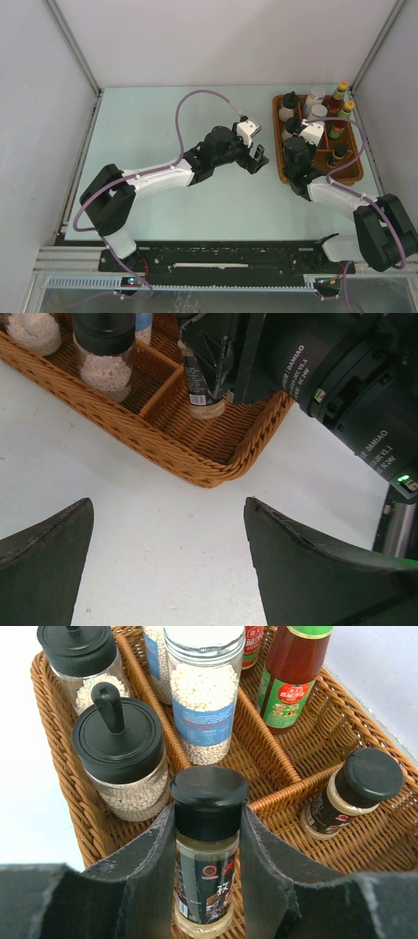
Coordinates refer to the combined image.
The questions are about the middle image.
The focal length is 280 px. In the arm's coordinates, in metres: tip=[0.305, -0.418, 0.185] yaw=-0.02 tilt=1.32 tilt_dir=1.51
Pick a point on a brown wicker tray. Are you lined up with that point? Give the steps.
Brown wicker tray: at (108, 411)
Going straight down, the gripper lands at: (148, 552)
Offset right in the picture ≈ -0.050 m
Offset up in the picture ≈ 0.133 m
Picture right, in the arm's axes = (cos(yaw), sin(yaw)) = (cos(-0.02), sin(-0.02)) = (1.000, -0.020)
Picture up, in the arm's axes = (-sin(yaw), cos(yaw)) = (0.020, 1.000)
Move = offset right × picture right + offset up × picture up = -0.050 × (1.000, -0.020) + 0.133 × (0.020, 1.000) = (-0.047, 0.134) m
Target = tip + move = (0.305, -0.418) + (-0.047, 0.134) = (0.258, -0.284) m
Length of the move = √((-0.047)² + 0.134²) = 0.142 m
Lined up (within 0.02 m)? 0.142 ≥ 0.02, so no
